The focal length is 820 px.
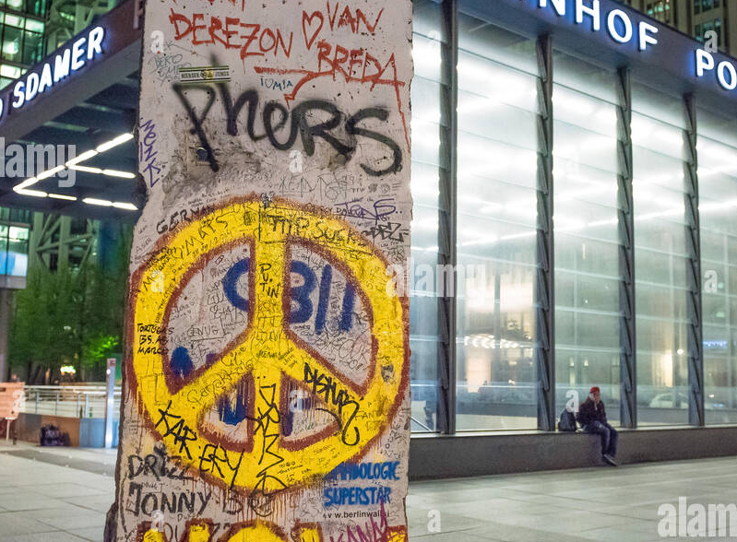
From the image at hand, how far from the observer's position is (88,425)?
63.9 feet

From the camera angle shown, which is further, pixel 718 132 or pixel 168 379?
pixel 718 132

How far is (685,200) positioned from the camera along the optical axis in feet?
64.6

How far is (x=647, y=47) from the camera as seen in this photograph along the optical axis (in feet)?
59.9

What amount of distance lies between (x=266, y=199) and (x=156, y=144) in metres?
0.53

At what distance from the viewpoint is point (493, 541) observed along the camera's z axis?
802 centimetres

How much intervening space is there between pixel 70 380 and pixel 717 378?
5581cm

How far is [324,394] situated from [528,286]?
12.9 metres

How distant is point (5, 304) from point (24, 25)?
24.3m

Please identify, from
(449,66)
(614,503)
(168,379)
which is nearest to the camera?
(168,379)

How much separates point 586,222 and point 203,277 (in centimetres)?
1488

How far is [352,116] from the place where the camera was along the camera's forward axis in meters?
3.99

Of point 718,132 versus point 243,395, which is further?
point 718,132

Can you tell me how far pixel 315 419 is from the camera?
3.70 m

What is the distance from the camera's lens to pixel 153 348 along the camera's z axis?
3604 millimetres

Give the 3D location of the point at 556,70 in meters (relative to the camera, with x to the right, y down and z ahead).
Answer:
(4.02, -4.27, 17.52)

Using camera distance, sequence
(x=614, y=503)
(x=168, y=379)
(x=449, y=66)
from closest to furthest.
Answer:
1. (x=168, y=379)
2. (x=614, y=503)
3. (x=449, y=66)

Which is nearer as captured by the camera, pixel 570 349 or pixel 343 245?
pixel 343 245

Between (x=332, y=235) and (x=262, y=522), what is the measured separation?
52.3 inches

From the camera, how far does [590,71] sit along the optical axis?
713 inches

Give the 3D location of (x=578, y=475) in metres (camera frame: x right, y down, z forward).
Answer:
(3.79, 3.69, 14.34)

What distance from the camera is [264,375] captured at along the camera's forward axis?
368 centimetres

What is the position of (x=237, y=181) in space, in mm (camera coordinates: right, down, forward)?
(-588, -403, 3809)
